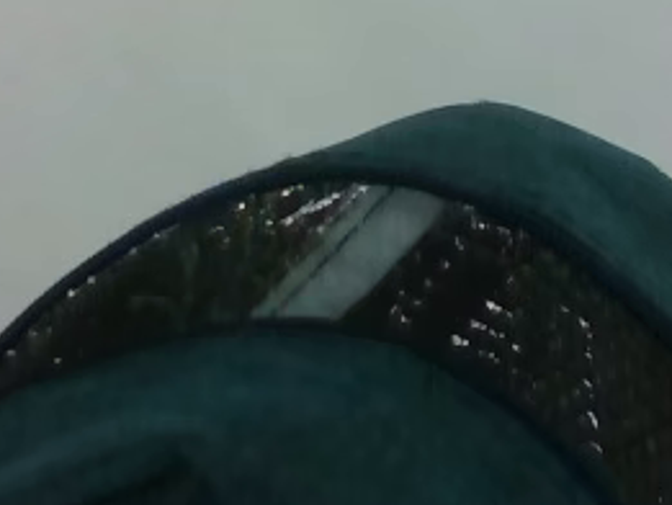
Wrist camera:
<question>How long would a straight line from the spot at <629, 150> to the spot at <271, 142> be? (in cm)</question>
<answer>About 16.7 centimetres apart.</answer>
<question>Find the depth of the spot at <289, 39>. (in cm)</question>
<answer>The camera is 51.2 centimetres from the spot at <289, 39>.</answer>
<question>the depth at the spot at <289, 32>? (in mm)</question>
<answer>Its depth is about 514 millimetres.</answer>
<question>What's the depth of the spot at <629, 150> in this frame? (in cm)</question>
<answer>The camera is 58.8 centimetres from the spot at <629, 150>.</answer>
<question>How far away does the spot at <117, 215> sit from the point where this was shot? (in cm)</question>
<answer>The spot at <117, 215> sits about 43.0 centimetres away.</answer>
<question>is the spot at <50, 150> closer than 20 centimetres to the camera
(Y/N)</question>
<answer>N</answer>
